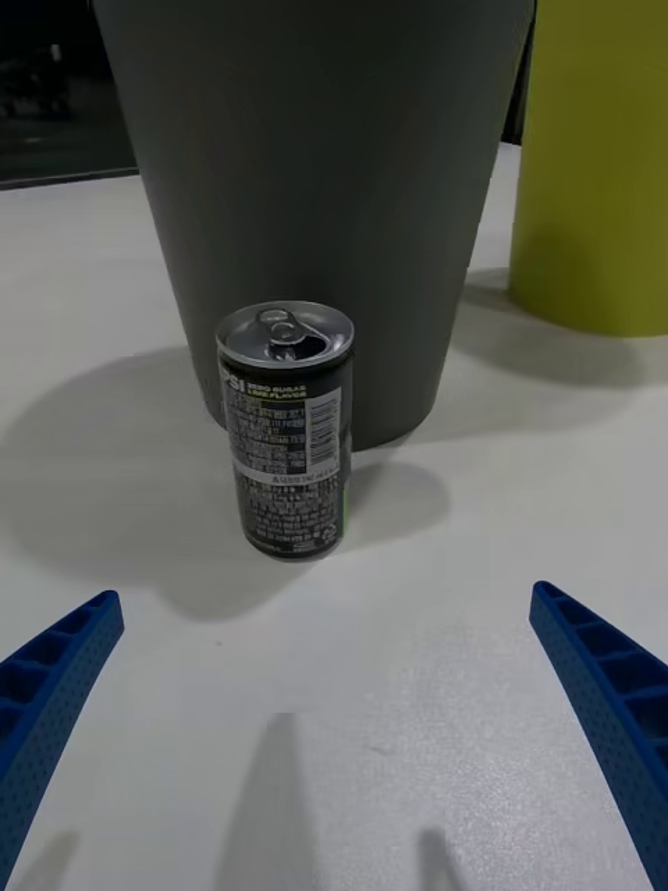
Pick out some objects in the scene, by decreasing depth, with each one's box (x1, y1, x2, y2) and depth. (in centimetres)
1. yellow-green bin: [511, 0, 668, 337], 39.5 cm
2. dark gray bin: [96, 0, 533, 448], 20.7 cm
3. black soda can: [216, 301, 353, 558], 19.0 cm

